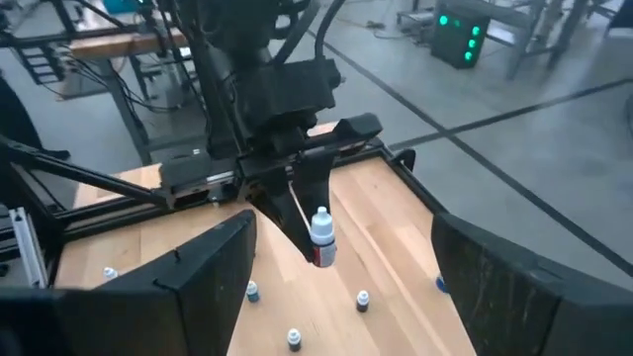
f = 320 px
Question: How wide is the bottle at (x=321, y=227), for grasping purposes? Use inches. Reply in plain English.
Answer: For the bottle at (x=321, y=227), the width is 0.7 in.

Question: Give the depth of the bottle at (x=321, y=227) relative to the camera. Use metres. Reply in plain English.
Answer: Seen from the camera, the bottle at (x=321, y=227) lies at a depth of 0.225 m.

